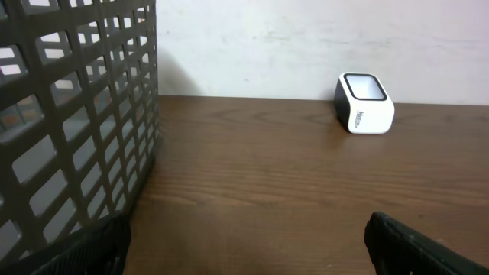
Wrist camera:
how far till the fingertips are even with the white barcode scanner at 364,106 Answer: Approx. 0.375 metres.
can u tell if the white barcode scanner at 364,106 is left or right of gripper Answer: Right.
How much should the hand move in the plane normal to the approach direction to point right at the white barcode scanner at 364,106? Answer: Right 0.221 metres, down 0.080 metres.
